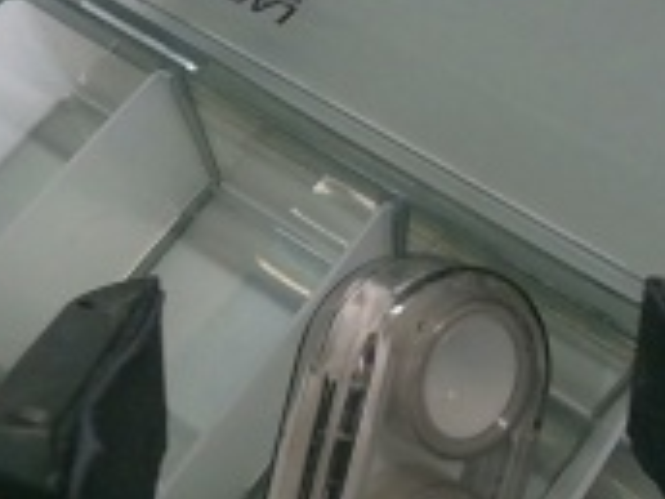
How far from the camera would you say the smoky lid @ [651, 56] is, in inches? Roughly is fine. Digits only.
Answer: 8
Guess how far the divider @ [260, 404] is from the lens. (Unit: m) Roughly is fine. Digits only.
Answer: 0.13
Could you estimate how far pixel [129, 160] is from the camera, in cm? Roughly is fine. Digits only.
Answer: 16
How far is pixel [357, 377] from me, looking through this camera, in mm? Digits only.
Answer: 124
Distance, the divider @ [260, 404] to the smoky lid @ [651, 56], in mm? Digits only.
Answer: 123
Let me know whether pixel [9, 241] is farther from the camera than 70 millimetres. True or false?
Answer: True
